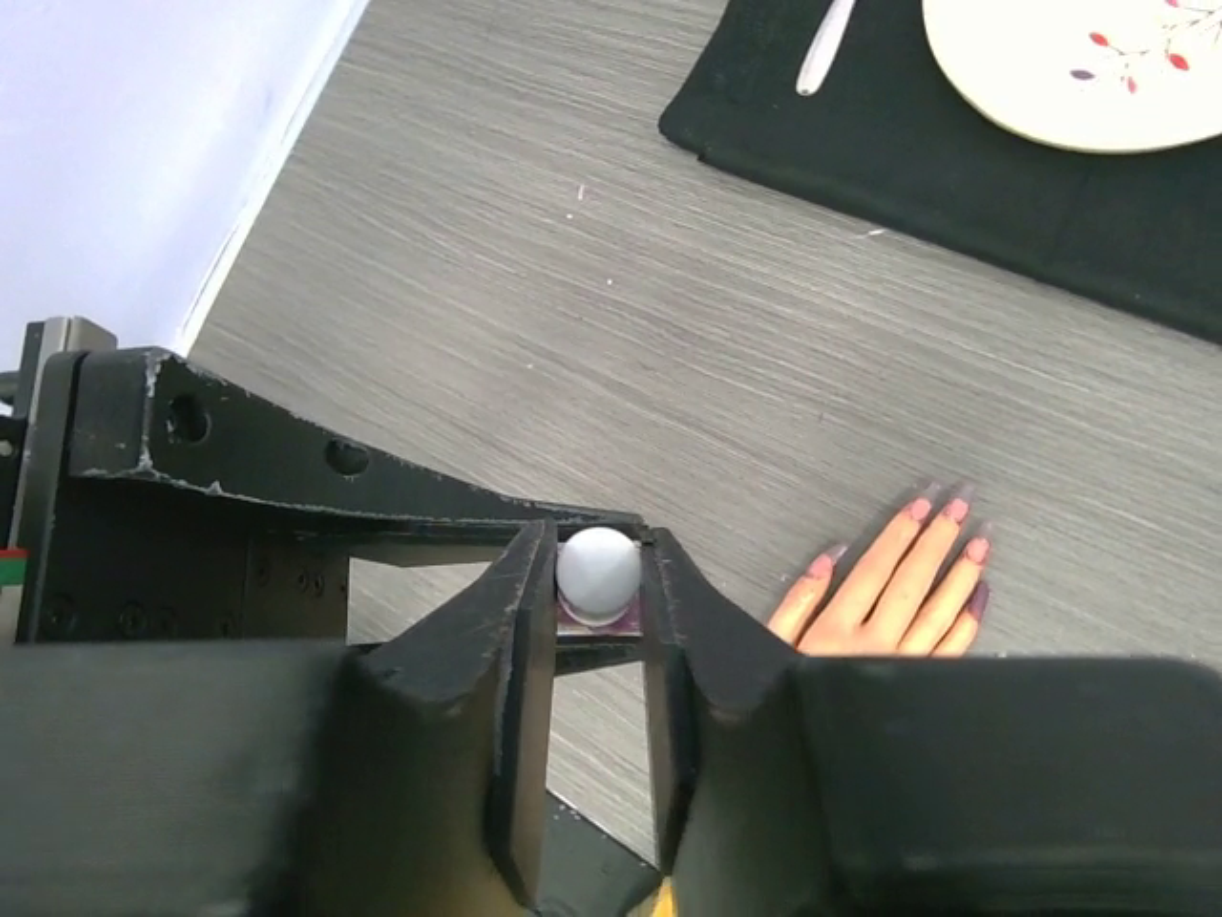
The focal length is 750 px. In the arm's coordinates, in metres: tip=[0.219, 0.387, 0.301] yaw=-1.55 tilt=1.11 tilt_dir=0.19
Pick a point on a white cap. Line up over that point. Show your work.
White cap: at (600, 558)
Going straight down, the gripper lands at: (774, 592)
Offset right in the picture ≈ 0.006 m, ignoring height (the point only appears left of the landing spot because of the viewpoint)
Offset up in the picture ≈ -0.004 m
Picture right, in the arm's axes = (cos(yaw), sin(yaw)) = (cos(-1.55), sin(-1.55)) = (0.021, -1.000)
Picture up, in the arm's axes = (-sin(yaw), cos(yaw)) = (1.000, 0.021)
Move = offset right × picture right + offset up × picture up = 0.006 × (0.021, -1.000) + (-0.004) × (1.000, 0.021) = (-0.004, -0.006) m
Goal = tip + move = (0.219, 0.387) + (-0.004, -0.006) = (0.215, 0.381) m
Length of the move = √((-0.004)² + (-0.006)²) = 0.007 m
Lined up before moving (within 0.02 m)? 0.007 < 0.02, so yes
